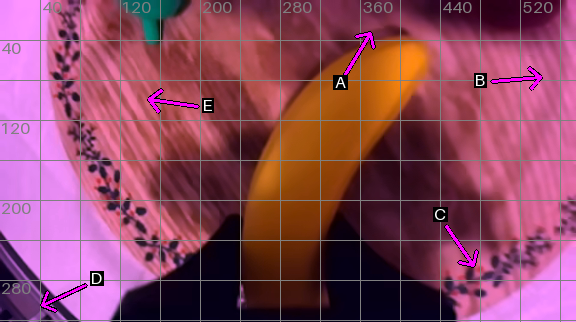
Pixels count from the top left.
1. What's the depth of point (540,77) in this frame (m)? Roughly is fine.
0.11 m
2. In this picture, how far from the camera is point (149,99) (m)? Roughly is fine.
0.15 m
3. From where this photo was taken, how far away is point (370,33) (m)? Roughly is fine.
0.12 m
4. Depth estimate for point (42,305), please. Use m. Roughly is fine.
0.26 m
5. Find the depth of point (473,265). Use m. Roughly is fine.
0.14 m
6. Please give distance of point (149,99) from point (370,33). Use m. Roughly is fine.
0.11 m
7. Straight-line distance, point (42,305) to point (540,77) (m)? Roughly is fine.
0.44 m
